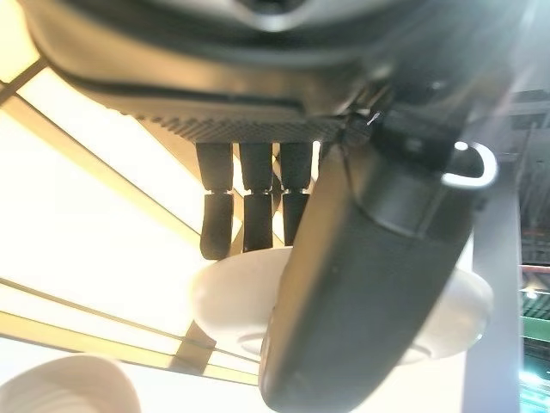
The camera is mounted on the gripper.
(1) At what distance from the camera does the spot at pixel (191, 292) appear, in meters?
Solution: Close to 0.112 meters.
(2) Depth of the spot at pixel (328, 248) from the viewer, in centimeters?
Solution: About 6.2 centimeters.
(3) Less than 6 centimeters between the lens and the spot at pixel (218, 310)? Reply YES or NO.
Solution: NO
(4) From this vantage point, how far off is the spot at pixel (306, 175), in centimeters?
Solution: Somewhere near 13.8 centimeters.
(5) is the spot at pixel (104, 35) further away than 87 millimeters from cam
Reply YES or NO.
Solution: NO
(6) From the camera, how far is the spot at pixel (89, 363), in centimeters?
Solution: It's roughly 21.1 centimeters from the lens.
